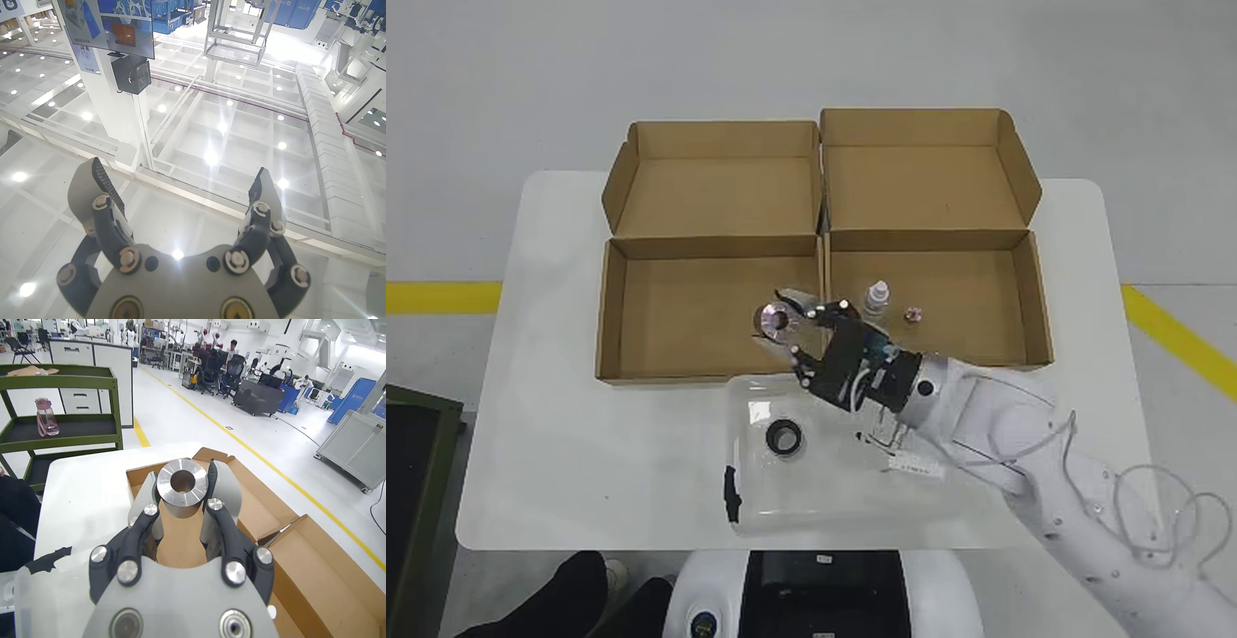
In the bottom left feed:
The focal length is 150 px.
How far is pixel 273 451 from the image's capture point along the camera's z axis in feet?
6.84

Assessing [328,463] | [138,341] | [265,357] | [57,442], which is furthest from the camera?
[138,341]

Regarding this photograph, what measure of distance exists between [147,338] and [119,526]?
21.393 ft

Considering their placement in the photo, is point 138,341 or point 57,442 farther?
point 138,341

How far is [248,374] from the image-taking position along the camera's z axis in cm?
346.3

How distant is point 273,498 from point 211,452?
10.71 inches

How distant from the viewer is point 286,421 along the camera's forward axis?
131.93 inches

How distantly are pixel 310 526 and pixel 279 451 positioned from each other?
2.04 metres

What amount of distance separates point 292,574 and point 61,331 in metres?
7.01

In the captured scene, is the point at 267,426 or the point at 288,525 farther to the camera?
the point at 267,426

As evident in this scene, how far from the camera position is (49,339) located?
109.0 cm

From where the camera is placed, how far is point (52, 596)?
24.0 cm

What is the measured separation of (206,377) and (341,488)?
3.65 meters

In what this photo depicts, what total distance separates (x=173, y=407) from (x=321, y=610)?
2.92 m

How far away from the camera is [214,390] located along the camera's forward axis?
13.684 ft

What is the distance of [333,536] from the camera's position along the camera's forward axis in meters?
1.14

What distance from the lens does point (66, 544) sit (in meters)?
0.31

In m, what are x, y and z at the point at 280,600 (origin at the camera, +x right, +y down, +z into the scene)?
(0.199, 0.273, 0.284)

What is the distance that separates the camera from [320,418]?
4070 millimetres

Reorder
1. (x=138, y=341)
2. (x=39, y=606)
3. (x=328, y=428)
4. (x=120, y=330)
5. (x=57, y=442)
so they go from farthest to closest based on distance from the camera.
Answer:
(x=138, y=341) > (x=120, y=330) > (x=328, y=428) > (x=57, y=442) > (x=39, y=606)

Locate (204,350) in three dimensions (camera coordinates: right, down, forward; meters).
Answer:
(0.406, -2.959, 3.349)

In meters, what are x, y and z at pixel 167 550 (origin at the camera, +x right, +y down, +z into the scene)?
(-0.046, 0.180, 0.333)

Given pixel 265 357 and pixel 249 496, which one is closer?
pixel 249 496
